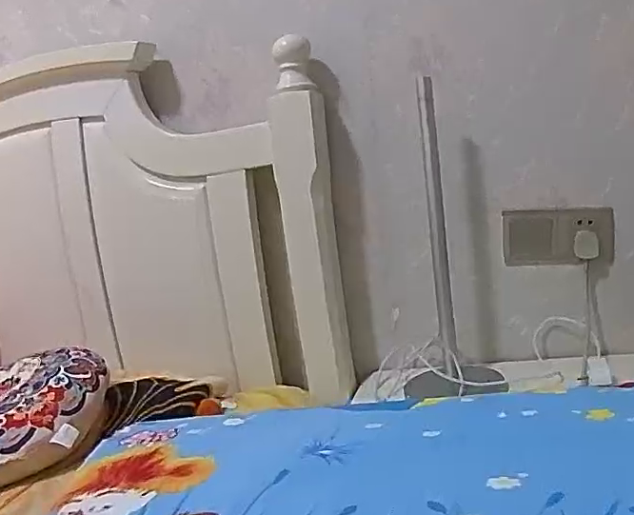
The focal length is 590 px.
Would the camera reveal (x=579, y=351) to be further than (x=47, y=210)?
No

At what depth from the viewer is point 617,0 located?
784 millimetres

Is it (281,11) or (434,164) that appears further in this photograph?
(281,11)

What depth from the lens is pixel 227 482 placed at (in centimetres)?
39.1

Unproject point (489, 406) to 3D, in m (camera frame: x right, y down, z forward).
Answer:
(0.135, 0.116, 0.435)

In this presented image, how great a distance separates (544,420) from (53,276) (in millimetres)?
986

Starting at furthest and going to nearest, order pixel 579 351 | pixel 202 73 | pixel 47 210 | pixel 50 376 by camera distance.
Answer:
1. pixel 47 210
2. pixel 202 73
3. pixel 579 351
4. pixel 50 376

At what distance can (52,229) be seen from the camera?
107.2 centimetres

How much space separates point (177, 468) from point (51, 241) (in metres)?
0.799

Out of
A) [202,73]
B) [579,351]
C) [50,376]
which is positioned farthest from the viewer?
[202,73]

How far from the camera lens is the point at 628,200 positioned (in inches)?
32.68

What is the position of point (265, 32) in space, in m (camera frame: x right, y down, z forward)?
(-0.105, -0.379, 0.945)

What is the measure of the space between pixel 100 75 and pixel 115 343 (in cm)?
48.9

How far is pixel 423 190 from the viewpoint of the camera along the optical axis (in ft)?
3.006

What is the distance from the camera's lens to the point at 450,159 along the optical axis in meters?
0.898

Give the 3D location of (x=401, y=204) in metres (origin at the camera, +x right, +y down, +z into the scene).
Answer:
(0.130, -0.085, 0.930)

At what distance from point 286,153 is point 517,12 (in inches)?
16.26

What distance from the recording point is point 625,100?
2.650 feet

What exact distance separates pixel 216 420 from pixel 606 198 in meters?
0.676

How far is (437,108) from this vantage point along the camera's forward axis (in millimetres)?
891

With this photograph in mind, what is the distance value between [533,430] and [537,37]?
2.203ft

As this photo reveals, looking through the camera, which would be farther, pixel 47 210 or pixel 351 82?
pixel 47 210

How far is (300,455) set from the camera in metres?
0.406
